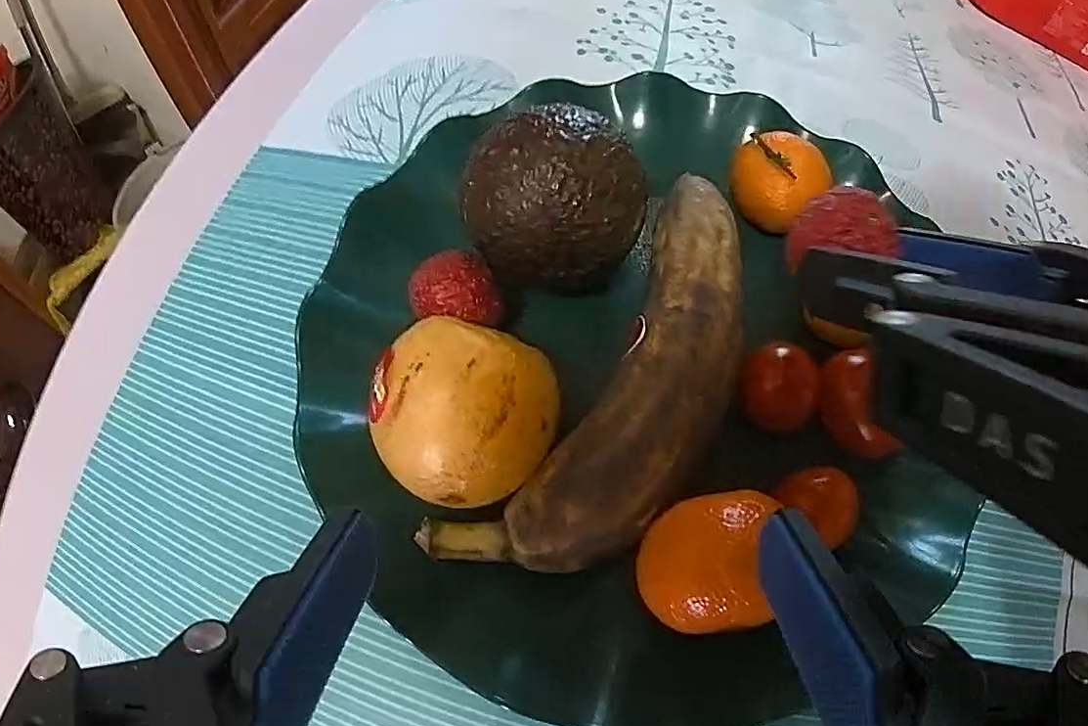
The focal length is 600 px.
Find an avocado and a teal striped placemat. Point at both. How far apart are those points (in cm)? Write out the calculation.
Avocado: pixel (554, 189), depth ≈ 16.7 cm
Teal striped placemat: pixel (191, 502), depth ≈ 18.6 cm
Difference across the image ≈ 16.7 cm
Depth difference = 18.6 − 16.7 = 1.9 cm
Distance = √(difference across the image² + depth difference²) = √(16.7² + 1.9²) = 16.8 cm
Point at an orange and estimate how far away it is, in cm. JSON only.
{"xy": [696, 568], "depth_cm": 13.9}
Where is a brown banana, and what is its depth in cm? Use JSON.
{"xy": [636, 449], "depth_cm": 15.4}
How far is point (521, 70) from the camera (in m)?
0.275
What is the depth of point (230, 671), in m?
0.067
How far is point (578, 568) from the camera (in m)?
0.158
